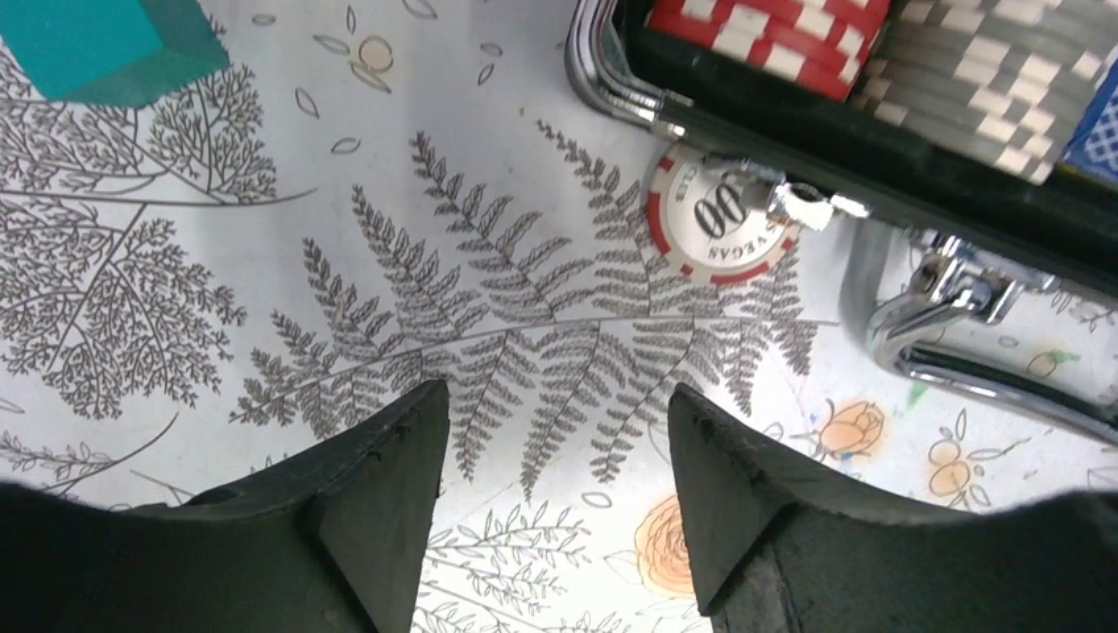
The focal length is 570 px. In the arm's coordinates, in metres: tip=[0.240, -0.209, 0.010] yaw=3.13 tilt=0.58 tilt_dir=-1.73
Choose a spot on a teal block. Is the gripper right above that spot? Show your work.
Teal block: at (103, 52)
Going straight down, the gripper lands at: (551, 386)
Error right in the image ≈ -0.082 m
Error up in the image ≈ 0.079 m
Image right, in the arm's axes = (cos(yaw), sin(yaw)) = (cos(3.13), sin(3.13)) = (-1.000, 0.012)
Image up, in the arm's axes = (-sin(yaw), cos(yaw)) = (-0.012, -1.000)
Move = error right · image right + error up · image up = -0.082 · (-1.000, 0.012) + 0.079 · (-0.012, -1.000) = (0.081, -0.080) m
Goal = tip + move = (0.240, -0.209) + (0.081, -0.080) = (0.321, -0.289) m
Length of the move = √(0.081² + (-0.080)²) = 0.114 m
Lined up (within 0.02 m)? 0.114 ≥ 0.02, so no
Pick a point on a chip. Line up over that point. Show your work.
Chip: at (720, 240)
Going straight down, the gripper lands at: (551, 386)
Error right in the image ≈ 0.043 m
Error up in the image ≈ 0.039 m
Image right, in the arm's axes = (cos(yaw), sin(yaw)) = (cos(3.13), sin(3.13)) = (-1.000, 0.012)
Image up, in the arm's axes = (-sin(yaw), cos(yaw)) = (-0.012, -1.000)
Move = error right · image right + error up · image up = 0.043 · (-1.000, 0.012) + 0.039 · (-0.012, -1.000) = (-0.043, -0.038) m
Goal = tip + move = (0.240, -0.209) + (-0.043, -0.038) = (0.197, -0.247) m
Length of the move = √((-0.043)² + (-0.038)²) = 0.057 m
Already lined up (within 0.02 m)? 0.057 ≥ 0.02, so no
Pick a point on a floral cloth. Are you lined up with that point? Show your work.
Floral cloth: at (343, 230)
Going straight down, the gripper lands at: (551, 386)
Error right in the image ≈ -0.050 m
Error up in the image ≈ 0.042 m
Image right, in the arm's axes = (cos(yaw), sin(yaw)) = (cos(3.13), sin(3.13)) = (-1.000, 0.012)
Image up, in the arm's axes = (-sin(yaw), cos(yaw)) = (-0.012, -1.000)
Move = error right · image right + error up · image up = -0.050 · (-1.000, 0.012) + 0.042 · (-0.012, -1.000) = (0.049, -0.043) m
Goal = tip + move = (0.240, -0.209) + (0.049, -0.043) = (0.289, -0.252) m
Length of the move = √(0.049² + (-0.043)²) = 0.065 m
Lined up (within 0.02 m)? 0.065 ≥ 0.02, so no
